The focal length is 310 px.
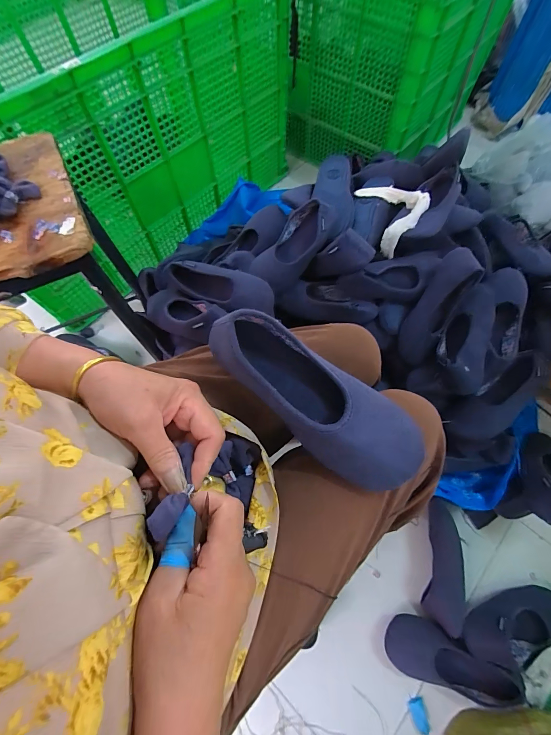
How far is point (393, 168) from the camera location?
760mm

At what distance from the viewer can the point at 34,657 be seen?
124 mm

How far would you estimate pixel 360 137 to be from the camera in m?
1.102

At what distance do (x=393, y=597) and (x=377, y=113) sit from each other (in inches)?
54.02

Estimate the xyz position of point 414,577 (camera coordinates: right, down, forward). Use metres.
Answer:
(0.305, 0.463, 0.688)

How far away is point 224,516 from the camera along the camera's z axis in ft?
0.687

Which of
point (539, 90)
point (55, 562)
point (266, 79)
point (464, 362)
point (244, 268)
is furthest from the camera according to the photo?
point (539, 90)

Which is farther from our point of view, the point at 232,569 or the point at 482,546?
the point at 482,546

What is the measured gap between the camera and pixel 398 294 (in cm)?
69.7

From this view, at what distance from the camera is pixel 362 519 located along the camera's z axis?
0.307 m

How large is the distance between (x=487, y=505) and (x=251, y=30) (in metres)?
1.296

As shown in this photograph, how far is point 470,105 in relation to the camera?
137.3 centimetres

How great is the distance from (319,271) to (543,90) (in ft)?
4.274

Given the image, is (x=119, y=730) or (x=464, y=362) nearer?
(x=119, y=730)

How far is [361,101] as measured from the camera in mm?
1016

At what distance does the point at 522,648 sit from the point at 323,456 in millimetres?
698

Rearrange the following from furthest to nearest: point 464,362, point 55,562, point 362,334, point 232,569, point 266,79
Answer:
point 266,79, point 464,362, point 362,334, point 232,569, point 55,562

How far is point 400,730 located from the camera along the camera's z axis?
23.65 inches

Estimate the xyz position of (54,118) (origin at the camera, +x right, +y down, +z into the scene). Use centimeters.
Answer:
(-45.1, -50.7, 63.8)

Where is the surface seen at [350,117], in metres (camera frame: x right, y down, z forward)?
(0.260, -0.869, 1.086)

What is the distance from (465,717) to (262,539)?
742 mm

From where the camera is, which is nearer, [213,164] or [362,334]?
[362,334]

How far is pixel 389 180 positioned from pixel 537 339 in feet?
1.796
